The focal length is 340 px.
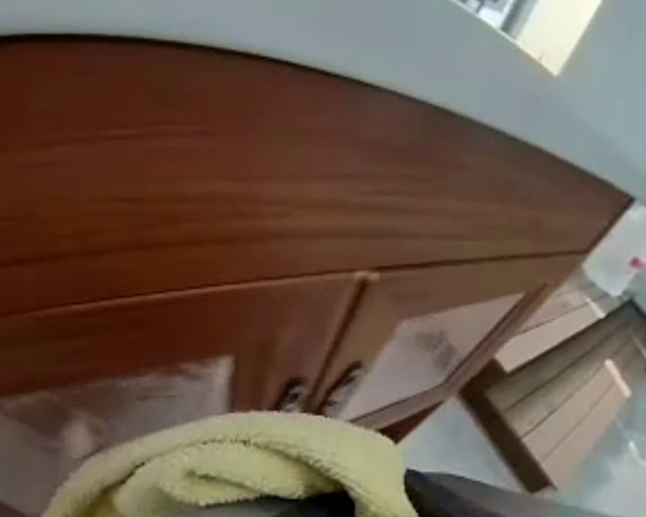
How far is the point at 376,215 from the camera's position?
123mm

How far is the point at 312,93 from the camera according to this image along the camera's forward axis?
8.2 centimetres

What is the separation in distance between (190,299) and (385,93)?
3.42 inches

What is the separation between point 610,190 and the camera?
205 mm

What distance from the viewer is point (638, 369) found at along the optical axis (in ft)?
3.921

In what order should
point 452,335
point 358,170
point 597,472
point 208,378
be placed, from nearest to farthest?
point 358,170 < point 208,378 < point 452,335 < point 597,472

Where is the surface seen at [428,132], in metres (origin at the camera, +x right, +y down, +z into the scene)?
(0.033, -0.041, 0.105)

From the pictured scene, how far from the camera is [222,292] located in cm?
11.7

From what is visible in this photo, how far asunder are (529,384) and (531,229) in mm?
981

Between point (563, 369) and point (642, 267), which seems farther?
point (642, 267)

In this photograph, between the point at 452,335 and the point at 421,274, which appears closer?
the point at 421,274

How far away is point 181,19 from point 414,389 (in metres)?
0.363

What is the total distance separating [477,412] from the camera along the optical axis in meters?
0.864

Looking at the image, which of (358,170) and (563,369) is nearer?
(358,170)

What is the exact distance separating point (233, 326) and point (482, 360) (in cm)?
35.6

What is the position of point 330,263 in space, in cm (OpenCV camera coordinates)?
(0.3, 0.2, 13.1)

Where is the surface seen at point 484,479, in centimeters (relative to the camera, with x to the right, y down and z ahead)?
(42.3, 59.0, 73.0)

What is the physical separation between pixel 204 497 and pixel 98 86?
0.302 ft

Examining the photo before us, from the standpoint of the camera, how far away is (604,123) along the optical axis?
6.357 ft

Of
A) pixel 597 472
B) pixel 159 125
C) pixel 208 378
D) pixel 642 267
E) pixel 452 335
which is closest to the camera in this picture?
pixel 159 125

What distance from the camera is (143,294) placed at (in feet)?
0.335

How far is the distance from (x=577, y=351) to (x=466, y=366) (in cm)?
117.5

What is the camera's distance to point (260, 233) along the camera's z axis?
107 millimetres
